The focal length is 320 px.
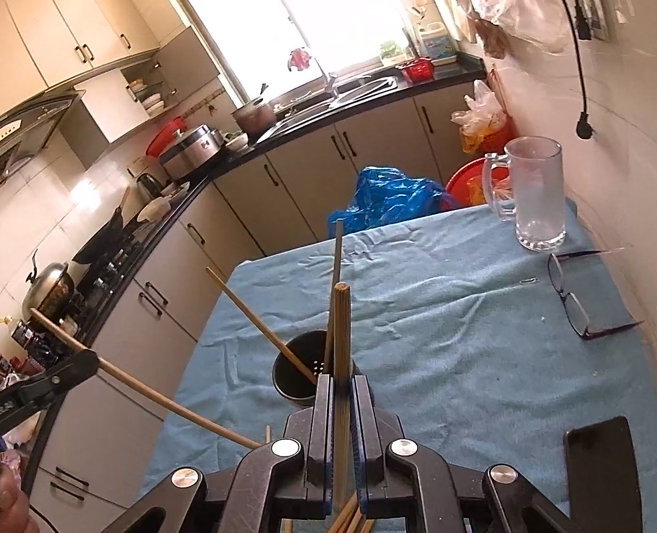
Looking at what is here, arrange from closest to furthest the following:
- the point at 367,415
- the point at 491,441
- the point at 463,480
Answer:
the point at 463,480, the point at 367,415, the point at 491,441

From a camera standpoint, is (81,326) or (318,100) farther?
(318,100)

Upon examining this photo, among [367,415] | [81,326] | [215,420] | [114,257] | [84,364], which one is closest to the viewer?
[367,415]

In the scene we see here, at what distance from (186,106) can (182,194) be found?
0.85 m

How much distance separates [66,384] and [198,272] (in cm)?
132.8

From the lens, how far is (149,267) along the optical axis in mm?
1151

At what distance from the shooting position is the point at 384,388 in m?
0.36

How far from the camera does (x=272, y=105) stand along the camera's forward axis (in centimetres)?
188.6

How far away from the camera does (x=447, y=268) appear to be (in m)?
0.46

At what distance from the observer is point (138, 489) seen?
78.2 cm

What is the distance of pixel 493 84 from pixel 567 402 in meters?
1.20

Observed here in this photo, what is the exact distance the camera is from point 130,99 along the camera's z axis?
4.604 feet

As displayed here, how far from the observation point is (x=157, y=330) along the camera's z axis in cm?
111.8

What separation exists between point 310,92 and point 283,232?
91.7 cm

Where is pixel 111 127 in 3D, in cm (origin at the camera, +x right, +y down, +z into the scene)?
(-111.6, -75.3, 128.0)

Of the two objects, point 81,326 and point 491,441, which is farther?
point 81,326

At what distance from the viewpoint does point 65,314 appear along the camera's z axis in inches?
35.79

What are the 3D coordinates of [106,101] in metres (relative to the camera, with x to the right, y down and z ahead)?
(-1.169, -0.916, 1.246)

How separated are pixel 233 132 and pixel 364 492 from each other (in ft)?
6.98

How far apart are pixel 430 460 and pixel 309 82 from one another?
2.10 meters

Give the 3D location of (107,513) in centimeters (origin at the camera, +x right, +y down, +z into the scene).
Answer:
(-74.9, 78.4, 63.1)

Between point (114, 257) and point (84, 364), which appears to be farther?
point (114, 257)

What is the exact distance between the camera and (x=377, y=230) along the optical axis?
1.967 feet
